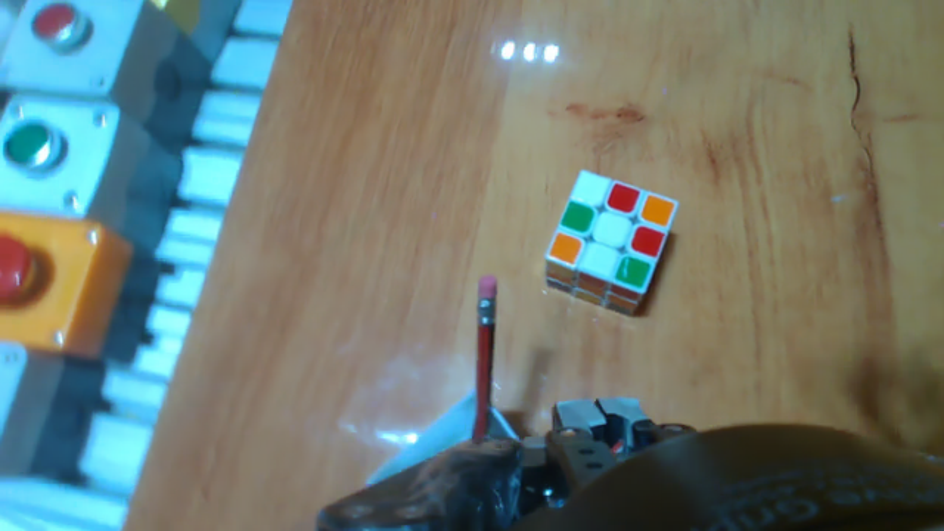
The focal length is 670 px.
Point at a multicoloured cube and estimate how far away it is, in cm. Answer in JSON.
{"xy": [608, 242], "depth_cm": 35.1}
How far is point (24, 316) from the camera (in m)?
0.36
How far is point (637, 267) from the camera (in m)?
0.35
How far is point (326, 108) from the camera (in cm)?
45.3
